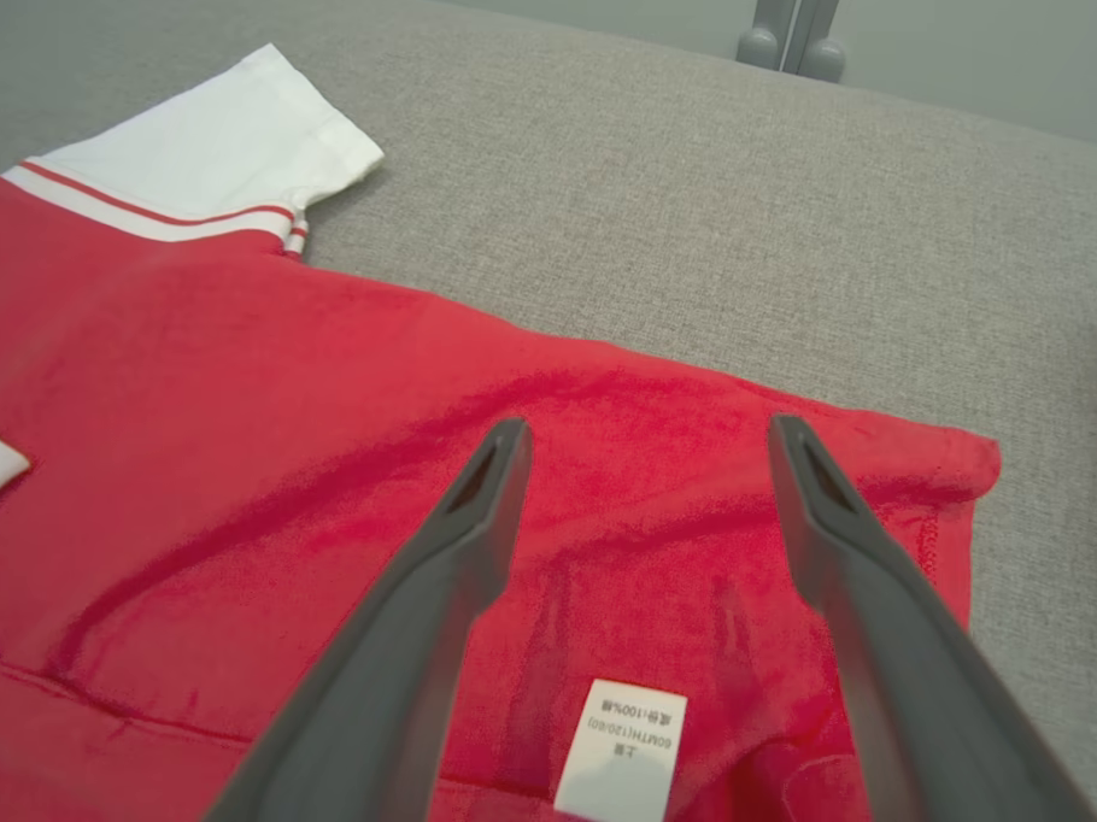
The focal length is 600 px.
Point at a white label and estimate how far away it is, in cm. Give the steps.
Pixel: (620, 750)
Endpoints: (572, 744), (674, 766)
Size in the image = sqrt((674 - 572)^2 + (766 - 744)^2) = 104 px
Real size ≈ 2.5 cm
Depth = focal length * real size / size in the image = 600 * 2.5 / 104 = 14.4 cm
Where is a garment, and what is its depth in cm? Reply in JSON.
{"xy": [336, 436], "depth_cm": 18.6}
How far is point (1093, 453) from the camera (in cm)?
21.0
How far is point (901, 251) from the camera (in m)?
0.256
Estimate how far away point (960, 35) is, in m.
0.539
